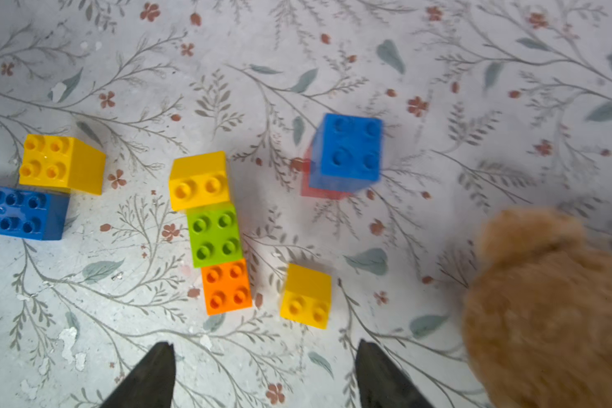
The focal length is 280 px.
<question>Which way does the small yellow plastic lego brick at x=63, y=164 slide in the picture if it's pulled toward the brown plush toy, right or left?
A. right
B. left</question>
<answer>A</answer>
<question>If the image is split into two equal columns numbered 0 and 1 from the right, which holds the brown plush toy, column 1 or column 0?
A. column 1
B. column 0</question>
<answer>B</answer>
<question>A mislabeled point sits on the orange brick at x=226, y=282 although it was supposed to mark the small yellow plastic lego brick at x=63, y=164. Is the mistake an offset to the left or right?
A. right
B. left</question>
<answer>A</answer>
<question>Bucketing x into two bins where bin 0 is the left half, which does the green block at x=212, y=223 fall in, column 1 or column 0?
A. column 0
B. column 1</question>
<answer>A</answer>
